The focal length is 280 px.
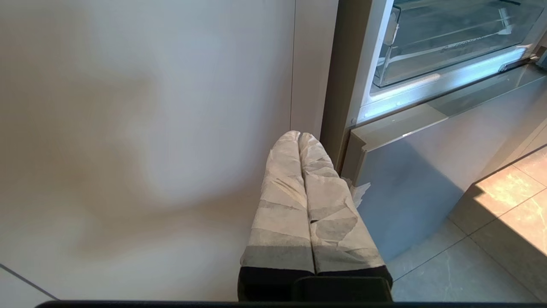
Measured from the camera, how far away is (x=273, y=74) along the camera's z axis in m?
0.394

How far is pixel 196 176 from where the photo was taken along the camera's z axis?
457 mm

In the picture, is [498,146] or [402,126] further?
[498,146]

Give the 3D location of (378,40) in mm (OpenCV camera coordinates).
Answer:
(164, -172, 424)

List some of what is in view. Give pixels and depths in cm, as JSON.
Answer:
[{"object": "plain pale cabinet wall", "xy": [149, 128], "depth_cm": 36.3}]

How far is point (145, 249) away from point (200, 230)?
102 mm

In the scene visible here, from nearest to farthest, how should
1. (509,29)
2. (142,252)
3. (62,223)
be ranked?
(62,223) < (142,252) < (509,29)

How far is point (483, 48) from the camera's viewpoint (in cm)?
63.1

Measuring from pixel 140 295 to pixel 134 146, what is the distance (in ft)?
1.362

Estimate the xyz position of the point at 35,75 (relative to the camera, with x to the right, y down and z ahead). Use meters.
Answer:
(-0.225, -0.075, 0.271)

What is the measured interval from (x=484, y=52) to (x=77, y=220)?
0.863 m

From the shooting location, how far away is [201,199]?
0.499 m

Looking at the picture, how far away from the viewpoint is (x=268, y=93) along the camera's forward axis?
41.3 centimetres

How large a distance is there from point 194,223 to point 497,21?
797mm

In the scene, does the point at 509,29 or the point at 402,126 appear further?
the point at 509,29

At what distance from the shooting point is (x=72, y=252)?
442 millimetres

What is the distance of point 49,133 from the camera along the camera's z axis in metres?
0.312

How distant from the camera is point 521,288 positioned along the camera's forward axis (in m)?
1.094
